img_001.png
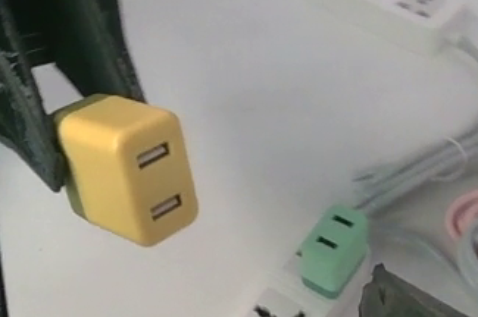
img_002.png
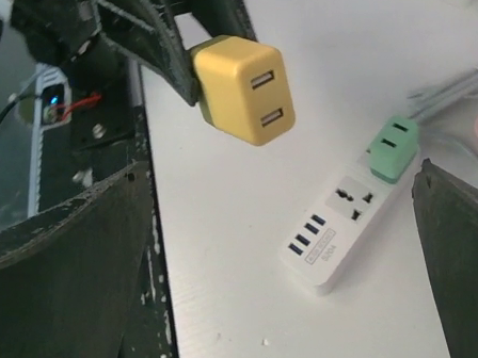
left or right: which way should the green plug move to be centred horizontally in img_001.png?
left
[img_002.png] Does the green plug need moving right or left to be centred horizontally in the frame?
left
